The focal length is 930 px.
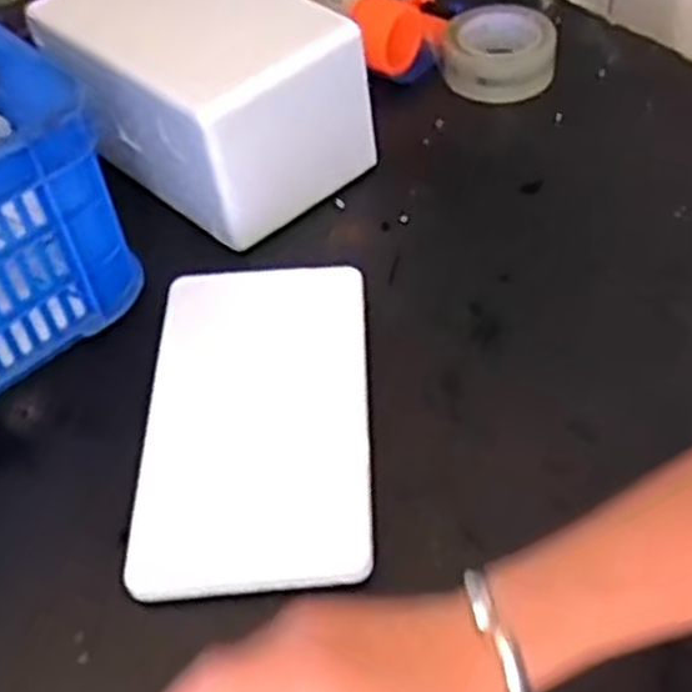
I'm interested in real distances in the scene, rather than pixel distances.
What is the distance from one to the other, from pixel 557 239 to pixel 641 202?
8.4cm

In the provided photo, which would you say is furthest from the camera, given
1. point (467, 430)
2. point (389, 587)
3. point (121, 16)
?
point (121, 16)

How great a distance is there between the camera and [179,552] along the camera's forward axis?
22.98 inches

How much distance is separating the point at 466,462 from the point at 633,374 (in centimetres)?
14.6

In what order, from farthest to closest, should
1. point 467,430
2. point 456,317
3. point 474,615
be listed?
point 456,317 > point 467,430 > point 474,615

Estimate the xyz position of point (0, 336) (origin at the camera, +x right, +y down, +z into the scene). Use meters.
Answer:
(-0.238, -0.008, 0.675)

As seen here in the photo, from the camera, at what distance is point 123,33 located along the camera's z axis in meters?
0.814

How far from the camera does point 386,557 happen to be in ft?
1.899

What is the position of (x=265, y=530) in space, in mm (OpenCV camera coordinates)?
(-48, 113, 591)

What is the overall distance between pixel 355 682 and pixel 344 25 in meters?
0.485

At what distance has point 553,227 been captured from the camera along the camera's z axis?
780 mm

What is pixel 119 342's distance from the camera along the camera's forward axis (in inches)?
27.92

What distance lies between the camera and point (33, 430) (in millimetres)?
668

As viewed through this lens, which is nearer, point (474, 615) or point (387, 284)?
point (474, 615)

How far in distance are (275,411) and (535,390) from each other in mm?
185

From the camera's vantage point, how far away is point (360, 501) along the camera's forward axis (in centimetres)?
59.9

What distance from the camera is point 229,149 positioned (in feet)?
2.270

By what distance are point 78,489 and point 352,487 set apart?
18.6cm

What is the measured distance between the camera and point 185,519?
602 mm

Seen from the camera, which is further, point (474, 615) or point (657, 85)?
point (657, 85)

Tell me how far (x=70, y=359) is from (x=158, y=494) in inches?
5.98

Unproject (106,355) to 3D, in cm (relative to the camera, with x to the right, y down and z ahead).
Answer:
(-17.3, 0.6, 70.4)

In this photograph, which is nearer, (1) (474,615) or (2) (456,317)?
(1) (474,615)
